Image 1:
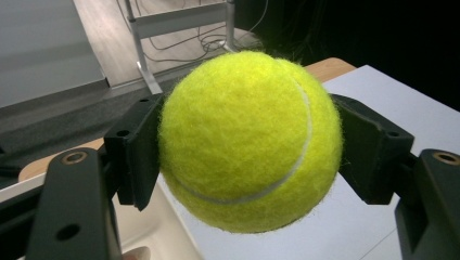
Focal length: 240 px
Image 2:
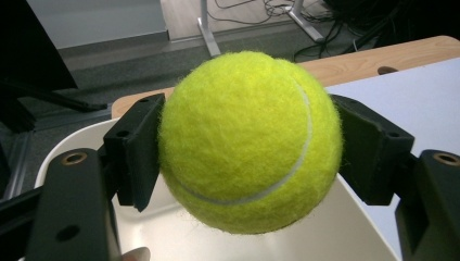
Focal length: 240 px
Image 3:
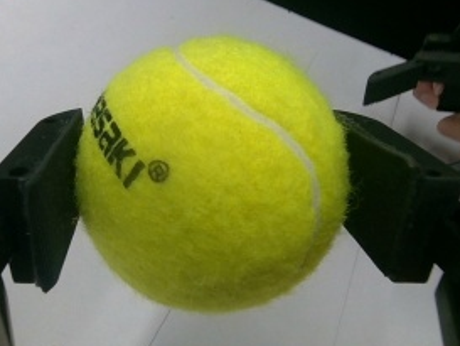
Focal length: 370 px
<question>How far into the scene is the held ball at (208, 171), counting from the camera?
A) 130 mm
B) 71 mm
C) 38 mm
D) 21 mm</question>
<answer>B)</answer>
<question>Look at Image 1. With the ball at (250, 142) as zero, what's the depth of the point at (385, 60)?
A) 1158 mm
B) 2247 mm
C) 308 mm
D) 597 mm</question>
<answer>A)</answer>
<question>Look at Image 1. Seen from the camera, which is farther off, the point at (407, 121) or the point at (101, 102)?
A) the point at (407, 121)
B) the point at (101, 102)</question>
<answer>B)</answer>
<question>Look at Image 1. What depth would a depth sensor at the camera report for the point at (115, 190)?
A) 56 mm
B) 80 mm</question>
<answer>B)</answer>
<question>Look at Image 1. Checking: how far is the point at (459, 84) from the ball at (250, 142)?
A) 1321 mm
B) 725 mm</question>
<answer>A)</answer>
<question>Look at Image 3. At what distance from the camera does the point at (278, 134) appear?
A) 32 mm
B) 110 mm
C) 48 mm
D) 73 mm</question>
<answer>D)</answer>
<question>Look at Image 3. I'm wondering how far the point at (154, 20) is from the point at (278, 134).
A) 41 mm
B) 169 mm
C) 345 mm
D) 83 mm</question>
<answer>C)</answer>
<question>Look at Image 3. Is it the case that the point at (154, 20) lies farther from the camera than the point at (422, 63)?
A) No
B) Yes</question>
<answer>B)</answer>
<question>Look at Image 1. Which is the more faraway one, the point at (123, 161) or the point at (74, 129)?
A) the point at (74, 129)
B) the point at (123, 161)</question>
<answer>A)</answer>
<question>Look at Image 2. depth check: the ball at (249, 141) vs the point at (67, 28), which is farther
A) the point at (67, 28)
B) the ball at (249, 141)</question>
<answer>A)</answer>
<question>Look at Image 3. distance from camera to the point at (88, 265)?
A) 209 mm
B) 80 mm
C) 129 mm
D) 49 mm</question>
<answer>A)</answer>
